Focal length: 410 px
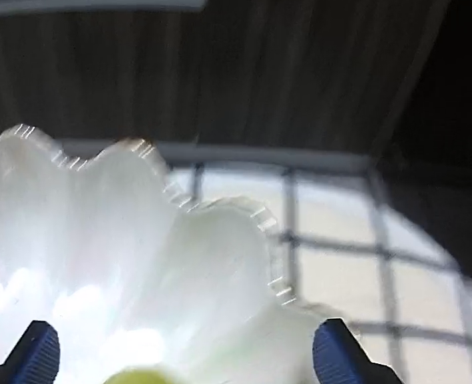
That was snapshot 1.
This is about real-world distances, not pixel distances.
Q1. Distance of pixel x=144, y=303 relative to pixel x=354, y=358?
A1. about 12.6cm

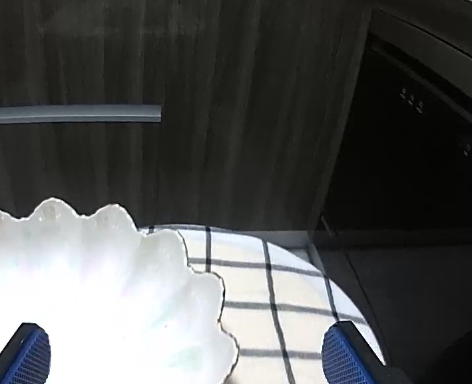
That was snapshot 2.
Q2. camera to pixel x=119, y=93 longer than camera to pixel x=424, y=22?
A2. yes

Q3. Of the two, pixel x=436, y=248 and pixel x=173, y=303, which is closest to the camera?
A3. pixel x=173, y=303

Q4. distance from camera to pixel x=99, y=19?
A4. about 69.9cm

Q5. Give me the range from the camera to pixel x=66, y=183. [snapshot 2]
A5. about 89.2cm

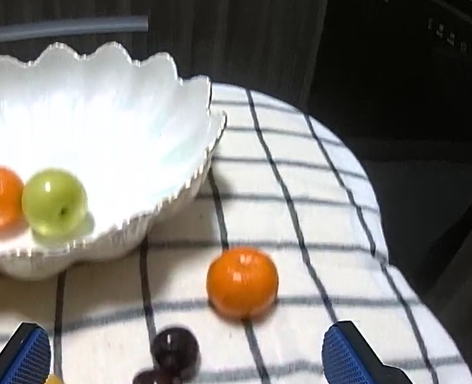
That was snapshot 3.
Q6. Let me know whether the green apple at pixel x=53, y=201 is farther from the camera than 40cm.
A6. no

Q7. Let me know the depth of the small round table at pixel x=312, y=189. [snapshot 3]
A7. about 37.0cm

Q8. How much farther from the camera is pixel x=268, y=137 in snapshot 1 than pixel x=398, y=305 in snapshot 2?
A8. 17.1cm

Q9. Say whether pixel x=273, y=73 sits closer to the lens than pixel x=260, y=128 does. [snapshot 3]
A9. no

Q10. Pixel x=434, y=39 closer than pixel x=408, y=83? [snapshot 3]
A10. yes

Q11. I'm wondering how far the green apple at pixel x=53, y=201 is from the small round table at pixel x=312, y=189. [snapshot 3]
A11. about 22.2cm

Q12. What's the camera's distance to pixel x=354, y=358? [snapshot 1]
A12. about 9.6cm

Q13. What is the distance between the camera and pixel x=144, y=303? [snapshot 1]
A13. about 19.5cm

